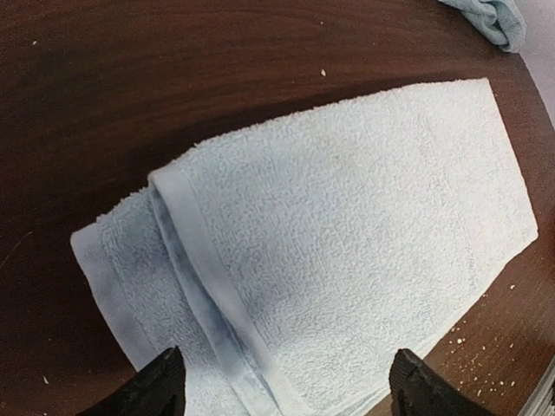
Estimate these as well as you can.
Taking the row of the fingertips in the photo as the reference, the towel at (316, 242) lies above it.
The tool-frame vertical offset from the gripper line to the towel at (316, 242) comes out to 0.5 inches up.
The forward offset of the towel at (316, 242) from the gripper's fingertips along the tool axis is 2.6 inches.
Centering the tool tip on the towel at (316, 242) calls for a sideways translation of 0.6 inches to the right.
